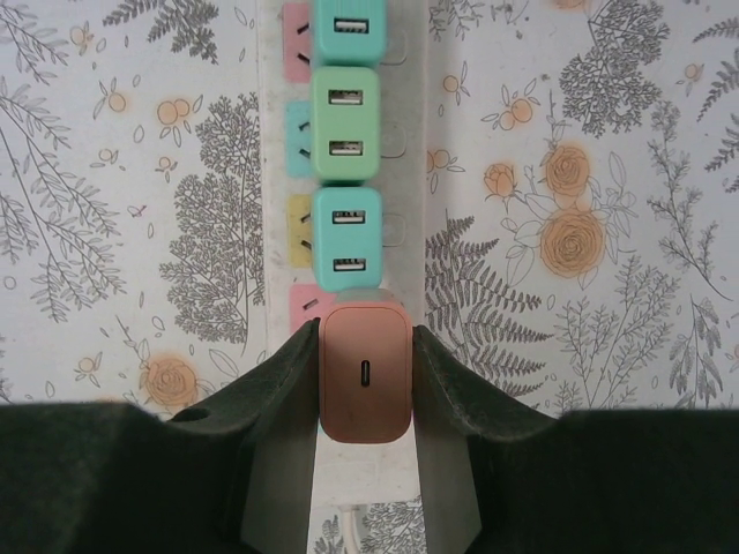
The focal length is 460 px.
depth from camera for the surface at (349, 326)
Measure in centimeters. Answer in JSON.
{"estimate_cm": 13.4}
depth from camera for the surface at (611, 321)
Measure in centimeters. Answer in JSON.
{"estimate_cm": 27.3}
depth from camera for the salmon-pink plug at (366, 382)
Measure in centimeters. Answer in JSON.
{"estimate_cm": 13.6}
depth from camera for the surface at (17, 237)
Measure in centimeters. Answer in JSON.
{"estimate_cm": 22.7}
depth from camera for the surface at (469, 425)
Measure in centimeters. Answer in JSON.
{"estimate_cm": 6.7}
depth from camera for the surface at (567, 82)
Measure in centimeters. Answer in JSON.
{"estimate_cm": 24.8}
